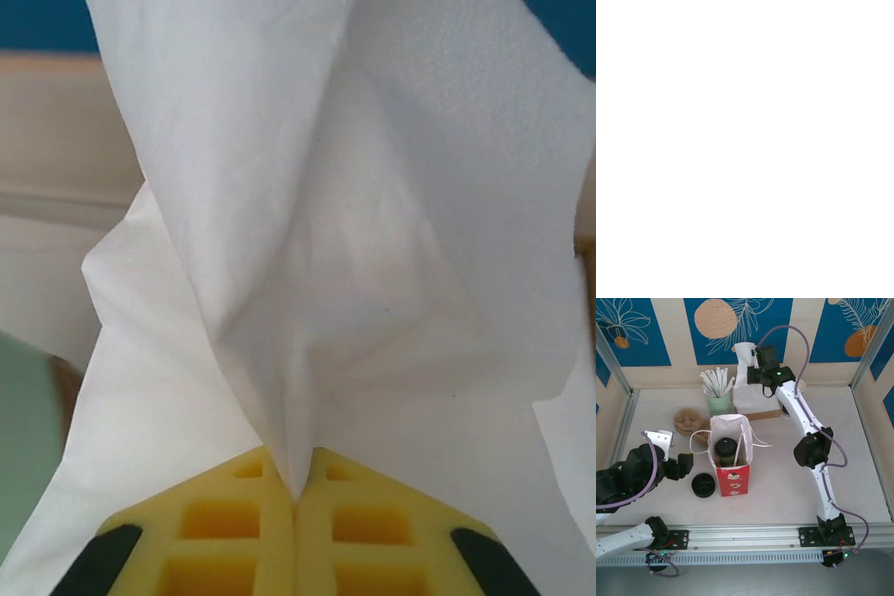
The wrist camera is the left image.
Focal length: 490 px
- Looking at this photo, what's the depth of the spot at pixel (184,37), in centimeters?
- Around 10.8 cm
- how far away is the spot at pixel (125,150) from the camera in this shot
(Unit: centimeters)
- Around 31.1 cm
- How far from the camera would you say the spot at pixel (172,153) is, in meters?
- Around 0.105 m
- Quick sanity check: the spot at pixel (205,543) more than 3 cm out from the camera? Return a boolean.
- True
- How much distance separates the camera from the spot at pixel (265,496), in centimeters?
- Around 7.2 cm
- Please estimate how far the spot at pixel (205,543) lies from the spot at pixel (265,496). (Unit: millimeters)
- Around 14 mm
